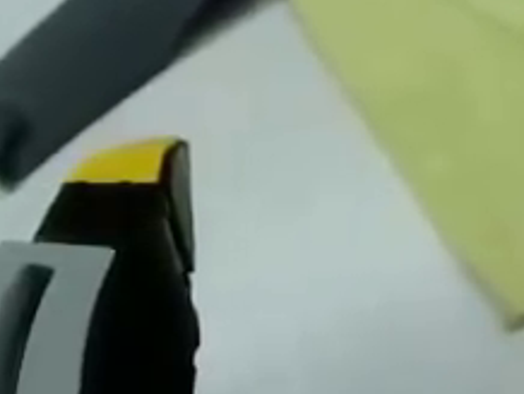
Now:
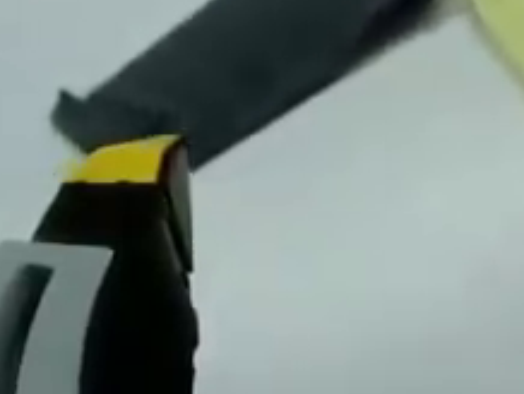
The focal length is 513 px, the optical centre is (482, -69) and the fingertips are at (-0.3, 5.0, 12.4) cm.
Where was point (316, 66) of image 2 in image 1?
[146, 55]
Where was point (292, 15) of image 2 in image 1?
[137, 3]
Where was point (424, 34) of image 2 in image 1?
[247, 20]
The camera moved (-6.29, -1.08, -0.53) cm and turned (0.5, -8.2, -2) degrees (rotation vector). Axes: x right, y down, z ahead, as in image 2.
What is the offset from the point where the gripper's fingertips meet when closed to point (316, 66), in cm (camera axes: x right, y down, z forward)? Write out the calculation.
In image 1: (146, 55)
Lens distortion: too large to triangulate
Estimated depth ≈ 25.9 cm
Right of the camera ≈ -9.0 cm
Down from the camera ≈ 7.2 cm
From the fingertips = (right, down, depth) - fingertips = (-9.0, 7.2, 25.9) - (-0.3, 5.0, 12.4) = (-8.7, 2.2, 13.5) cm
Would closing now pinch that exact spot? no
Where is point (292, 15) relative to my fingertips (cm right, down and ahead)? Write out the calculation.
In image 1: (137, 3)
Lens distortion: too large to triangulate
Estimated depth ≈ 29.1 cm
Right of the camera ≈ -11.5 cm
Down from the camera ≈ 5.1 cm
From the fingertips = (right, down, depth) - fingertips = (-11.5, 5.1, 29.1) - (-0.3, 5.0, 12.4) = (-11.2, 0.1, 16.7) cm
Would closing now pinch that exact spot? no
